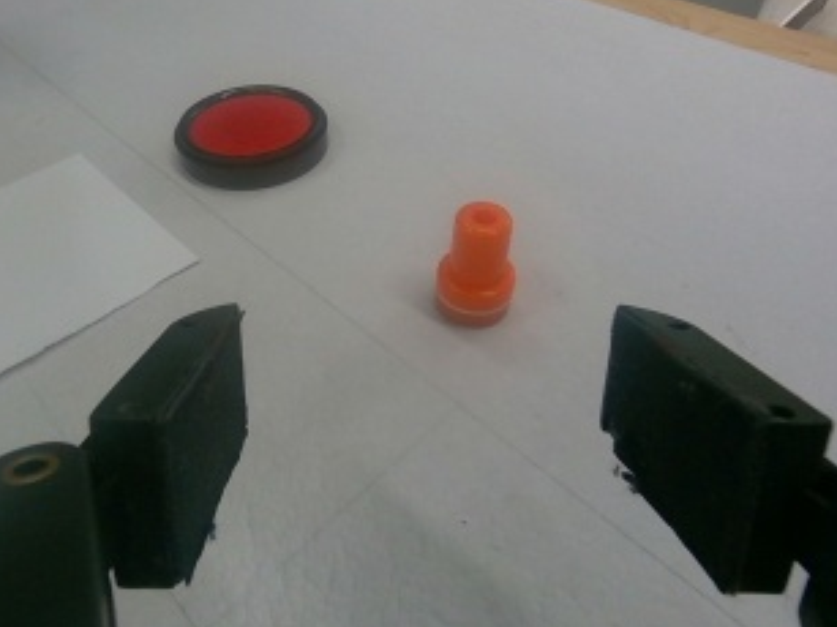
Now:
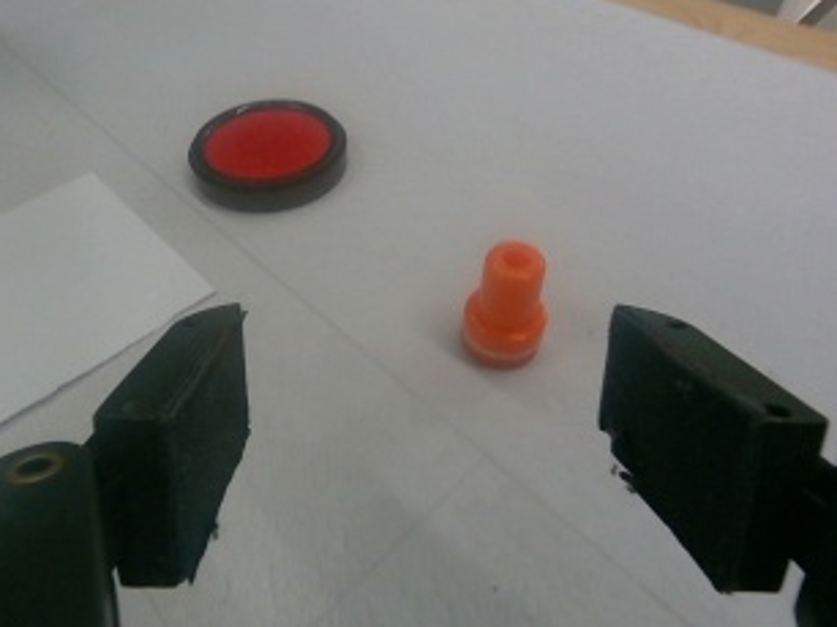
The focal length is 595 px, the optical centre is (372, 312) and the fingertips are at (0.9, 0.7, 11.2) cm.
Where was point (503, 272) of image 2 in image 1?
[472, 230]
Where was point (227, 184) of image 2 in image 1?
[211, 161]
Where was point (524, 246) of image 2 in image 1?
[493, 205]
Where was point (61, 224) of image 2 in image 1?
[48, 201]
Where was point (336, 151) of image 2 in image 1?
[317, 131]
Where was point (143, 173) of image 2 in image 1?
[129, 154]
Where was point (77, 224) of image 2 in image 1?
[64, 201]
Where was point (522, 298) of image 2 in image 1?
[490, 255]
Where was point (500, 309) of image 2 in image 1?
[470, 267]
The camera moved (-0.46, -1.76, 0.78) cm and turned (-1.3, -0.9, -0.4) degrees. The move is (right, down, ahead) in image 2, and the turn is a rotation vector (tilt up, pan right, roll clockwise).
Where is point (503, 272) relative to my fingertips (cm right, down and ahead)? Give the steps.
In image 1: (472, 230)
Lens distortion: small
Corrected for the turn = (472, 230) rotated by (1.3, 0.9, 0.4) degrees = (483, 217)
Parallax in y = 217 - 272 = -55 px
Pixels from centre = 217 - 312 = -95 px
Depth = (focal length * move down - pixels from centre * move ahead) / parallax = (595 * (-1.76) - (-95) * 0.78) / (-55) = (-1047.2 - (-74.1)) / (-55) = -973.1 / (-55) = 17.7 cm
Right of the camera = (x - centre x) * depth / focal length = (503 - 372) * 17.7 / 595 = 3.9 cm
Down from the camera = (y - centre y) * depth / focal length = (272 - 312) * 17.7 / 595 = -1.2 cm
Offset = (right, down, depth) - fingertips = (3.9, -1.2, 17.7) - (0.9, 0.7, 11.2) = (3.0, -1.9, 6.5) cm
Between the fingers? no
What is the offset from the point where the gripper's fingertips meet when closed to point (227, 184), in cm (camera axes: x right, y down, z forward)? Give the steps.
In image 1: (211, 161)
Lens distortion: small
Corrected for the turn = (211, 161) rotated by (1.3, 0.9, 0.4) degrees = (221, 146)
Parallax in y = 146 - 184 = -38 px
Pixels from centre = 146 - 312 = -166 px
Depth = (focal length * move down - pixels from centre * move ahead) / parallax = (595 * (-1.76) - (-166) * 0.78) / (-38) = (-1047.2 - (-129.48)) / (-38) = -917.72 / (-38) = 24.2 cm
Right of the camera = (x - centre x) * depth / focal length = (227 - 372) * 24.2 / 595 = -5.9 cm
Down from the camera = (y - centre y) * depth / focal length = (184 - 312) * 24.2 / 595 = -5.2 cm
Offset = (right, down, depth) - fingertips = (-5.9, -5.2, 24.2) - (0.9, 0.7, 11.2) = (-6.8, -5.9, 13.0) cm
Between the fingers? no
